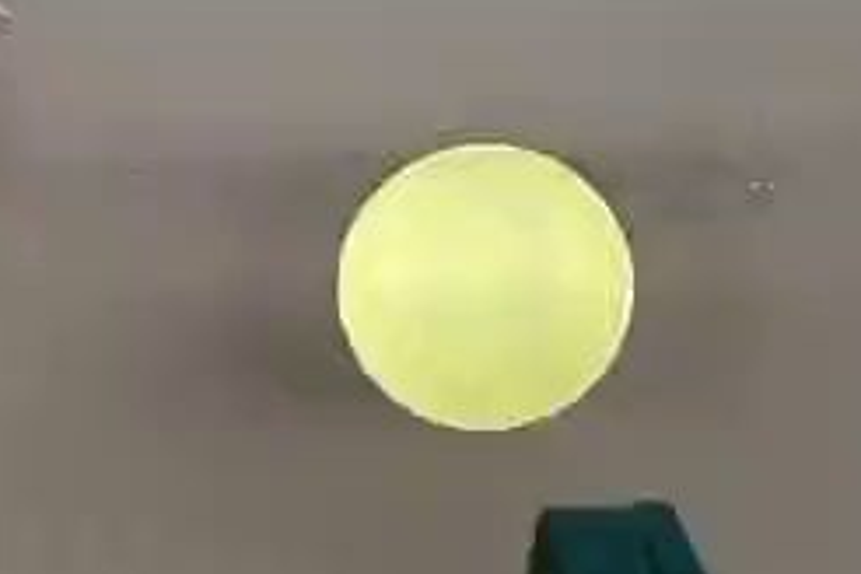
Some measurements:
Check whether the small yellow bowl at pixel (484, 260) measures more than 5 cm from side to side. Yep.
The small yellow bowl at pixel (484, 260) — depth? The small yellow bowl at pixel (484, 260) sits about 55.2 cm away.
